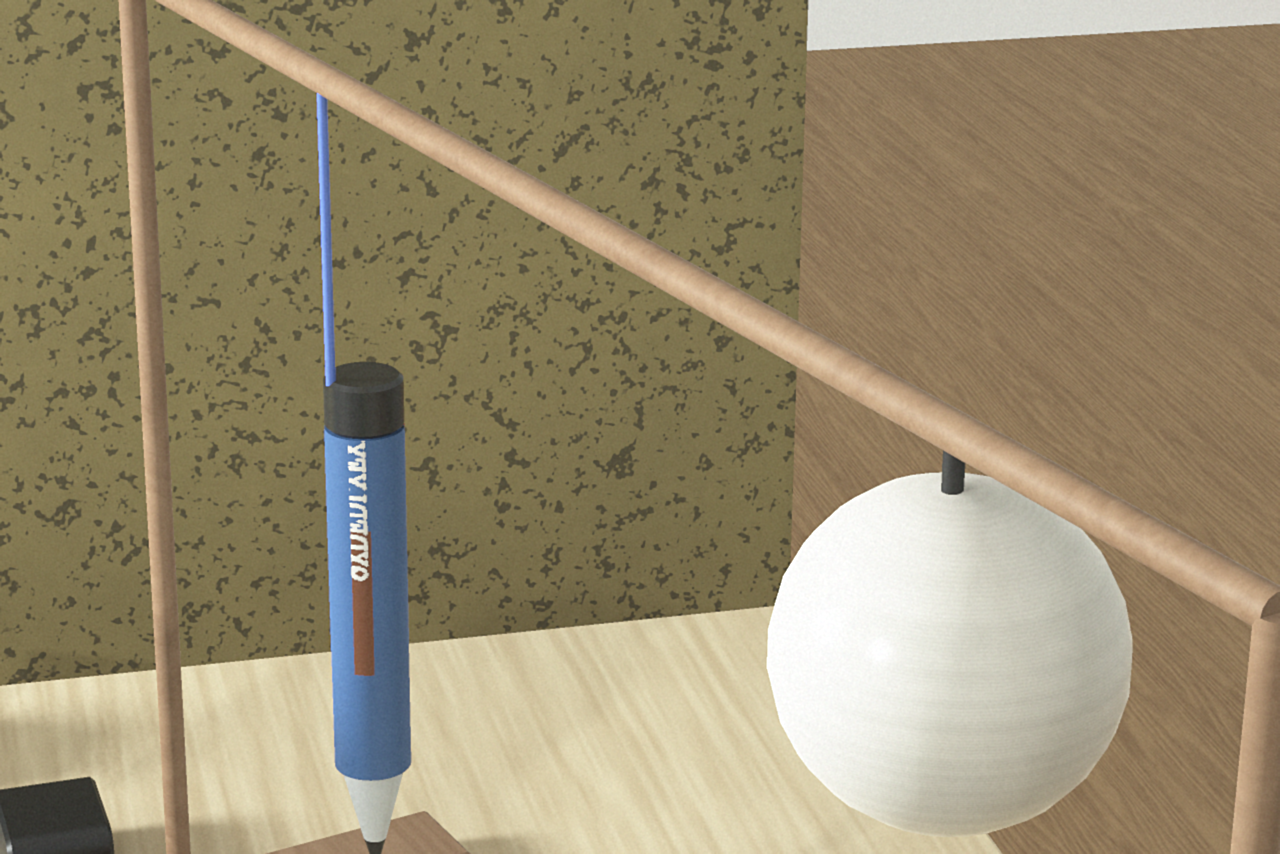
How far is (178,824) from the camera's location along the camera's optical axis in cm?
78.1

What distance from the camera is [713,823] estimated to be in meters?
0.859

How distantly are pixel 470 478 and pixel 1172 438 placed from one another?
2701 millimetres

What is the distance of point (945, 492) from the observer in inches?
17.40

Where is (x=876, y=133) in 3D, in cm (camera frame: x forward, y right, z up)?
(482.2, 37.9, 47.1)

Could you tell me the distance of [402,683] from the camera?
0.667 meters

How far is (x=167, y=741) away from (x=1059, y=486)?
40.5 centimetres

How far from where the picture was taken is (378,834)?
683 mm

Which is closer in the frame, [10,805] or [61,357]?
[10,805]

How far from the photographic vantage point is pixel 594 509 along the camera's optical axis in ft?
3.410

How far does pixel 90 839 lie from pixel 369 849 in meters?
0.153

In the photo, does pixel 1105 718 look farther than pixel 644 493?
No

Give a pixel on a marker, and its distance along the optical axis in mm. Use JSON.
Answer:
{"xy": [368, 587], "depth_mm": 653}

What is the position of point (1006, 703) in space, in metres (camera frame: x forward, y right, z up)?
(0.428, 0.052, -0.039)

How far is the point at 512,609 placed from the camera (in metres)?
1.046

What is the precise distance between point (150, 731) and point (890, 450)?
2717mm

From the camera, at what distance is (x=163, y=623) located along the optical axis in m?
0.759
